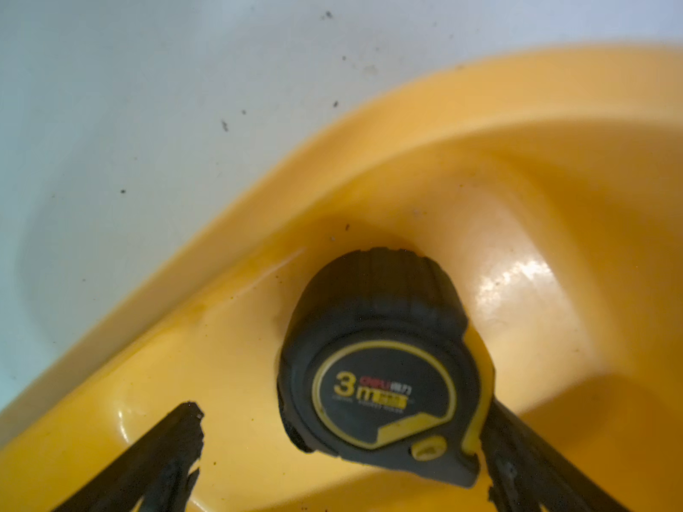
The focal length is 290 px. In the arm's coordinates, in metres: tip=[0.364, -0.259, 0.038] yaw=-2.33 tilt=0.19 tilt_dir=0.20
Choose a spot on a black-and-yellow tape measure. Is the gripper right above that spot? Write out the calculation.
Black-and-yellow tape measure: at (379, 367)
Going straight down, the gripper lands at: (340, 415)
Error right in the picture ≈ 0.012 m
Error up in the picture ≈ 0.025 m
Picture right, in the arm's axes = (cos(yaw), sin(yaw)) = (cos(-2.33), sin(-2.33)) = (-0.688, -0.725)
Picture up, in the arm's axes = (-sin(yaw), cos(yaw)) = (0.725, -0.688)
Move = error right · picture right + error up · picture up = 0.012 · (-0.688, -0.725) + 0.025 · (0.725, -0.688) = (0.010, -0.026) m
Goal = tip + move = (0.364, -0.259) + (0.010, -0.026) = (0.374, -0.285) m
Distance to move = √(0.010² + (-0.026)²) = 0.028 m
Lined up (within 0.02 m)? 0.028 ≥ 0.02, so no
